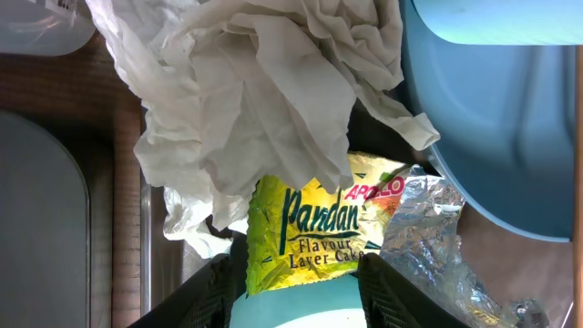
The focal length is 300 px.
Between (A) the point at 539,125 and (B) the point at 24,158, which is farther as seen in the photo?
(A) the point at 539,125

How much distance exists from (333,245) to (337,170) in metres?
0.05

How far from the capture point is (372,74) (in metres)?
0.09

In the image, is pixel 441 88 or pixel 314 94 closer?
pixel 314 94

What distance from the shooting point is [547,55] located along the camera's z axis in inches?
5.96

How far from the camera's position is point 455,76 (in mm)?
145

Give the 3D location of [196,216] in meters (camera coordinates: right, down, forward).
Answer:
(-0.037, 0.020, 0.113)

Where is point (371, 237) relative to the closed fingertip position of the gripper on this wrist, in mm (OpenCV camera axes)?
(32, -5, 23)

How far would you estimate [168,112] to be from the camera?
0.09m

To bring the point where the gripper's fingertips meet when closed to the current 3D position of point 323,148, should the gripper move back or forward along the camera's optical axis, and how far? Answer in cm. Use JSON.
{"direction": "back", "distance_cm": 2.6}

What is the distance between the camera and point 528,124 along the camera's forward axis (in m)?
0.16

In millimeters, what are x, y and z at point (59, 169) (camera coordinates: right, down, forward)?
(-96, 2, 120)

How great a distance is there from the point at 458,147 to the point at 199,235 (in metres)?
0.13

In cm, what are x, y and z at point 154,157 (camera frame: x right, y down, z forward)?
(-4.5, -0.2, 9.6)

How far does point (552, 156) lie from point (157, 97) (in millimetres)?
199

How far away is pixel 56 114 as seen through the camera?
116mm

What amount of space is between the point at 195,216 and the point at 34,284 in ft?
0.28

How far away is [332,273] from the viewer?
0.357ft

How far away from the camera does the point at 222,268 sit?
88 millimetres

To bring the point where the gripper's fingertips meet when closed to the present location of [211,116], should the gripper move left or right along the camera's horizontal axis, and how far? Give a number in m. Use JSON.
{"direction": "left", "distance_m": 0.020}

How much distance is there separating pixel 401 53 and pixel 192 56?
0.196 ft

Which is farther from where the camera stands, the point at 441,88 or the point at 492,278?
the point at 492,278

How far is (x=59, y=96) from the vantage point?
0.11 meters

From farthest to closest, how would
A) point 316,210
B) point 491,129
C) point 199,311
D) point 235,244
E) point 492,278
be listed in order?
point 492,278 → point 491,129 → point 235,244 → point 316,210 → point 199,311

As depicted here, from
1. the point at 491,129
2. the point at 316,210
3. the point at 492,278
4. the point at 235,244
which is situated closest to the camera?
the point at 316,210

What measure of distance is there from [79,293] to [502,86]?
0.23m

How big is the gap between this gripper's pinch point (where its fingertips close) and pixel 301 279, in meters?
0.01
